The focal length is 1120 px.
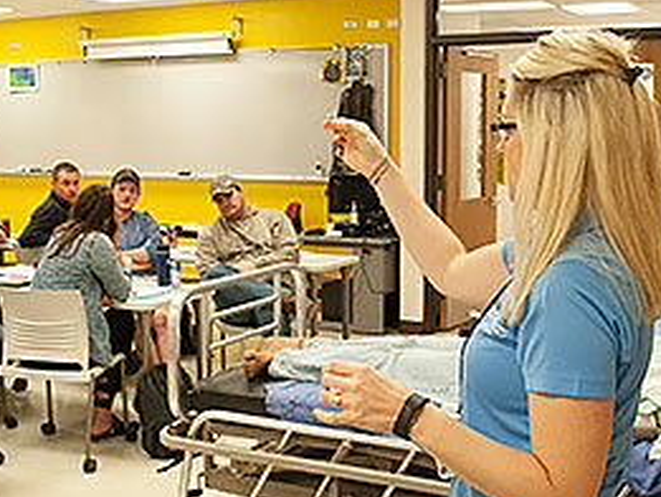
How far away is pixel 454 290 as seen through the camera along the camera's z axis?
2166 mm

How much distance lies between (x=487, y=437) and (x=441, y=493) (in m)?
1.24

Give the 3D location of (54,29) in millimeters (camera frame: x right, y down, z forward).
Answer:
(-2655, -2081, 11075)

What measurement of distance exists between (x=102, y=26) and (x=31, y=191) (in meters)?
1.92

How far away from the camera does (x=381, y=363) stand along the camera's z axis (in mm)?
3369

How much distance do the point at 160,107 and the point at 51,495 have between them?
6038mm

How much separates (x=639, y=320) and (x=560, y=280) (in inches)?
5.9

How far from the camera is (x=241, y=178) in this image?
33.0 ft

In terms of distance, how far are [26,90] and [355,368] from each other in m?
10.3

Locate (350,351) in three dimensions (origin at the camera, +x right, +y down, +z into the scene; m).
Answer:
(0.06, 0.33, 3.50)

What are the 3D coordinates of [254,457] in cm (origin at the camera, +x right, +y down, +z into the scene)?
(-21, 57, 300)

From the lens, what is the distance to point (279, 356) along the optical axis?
3341mm

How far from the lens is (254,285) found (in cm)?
675

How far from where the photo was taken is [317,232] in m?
9.40

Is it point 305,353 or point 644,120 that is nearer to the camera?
point 644,120

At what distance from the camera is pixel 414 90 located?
8.31 meters

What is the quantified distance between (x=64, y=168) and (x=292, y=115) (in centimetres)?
265

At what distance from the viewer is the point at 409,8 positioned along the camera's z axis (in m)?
8.25

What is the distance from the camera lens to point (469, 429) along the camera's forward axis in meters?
1.54
